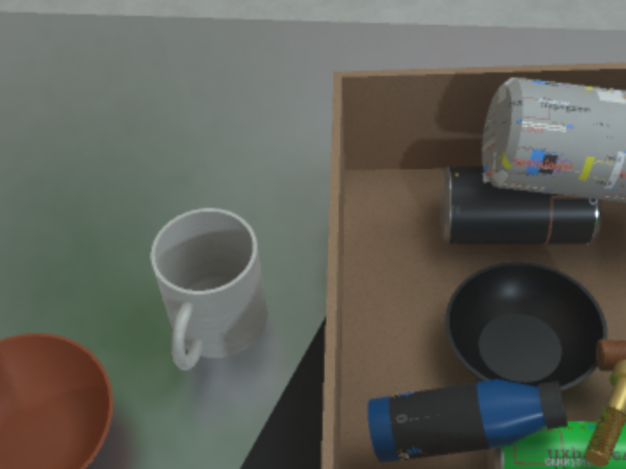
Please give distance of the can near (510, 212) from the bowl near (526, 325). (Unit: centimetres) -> 9.1
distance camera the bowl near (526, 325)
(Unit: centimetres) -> 77.6
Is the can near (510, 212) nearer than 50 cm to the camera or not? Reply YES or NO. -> NO
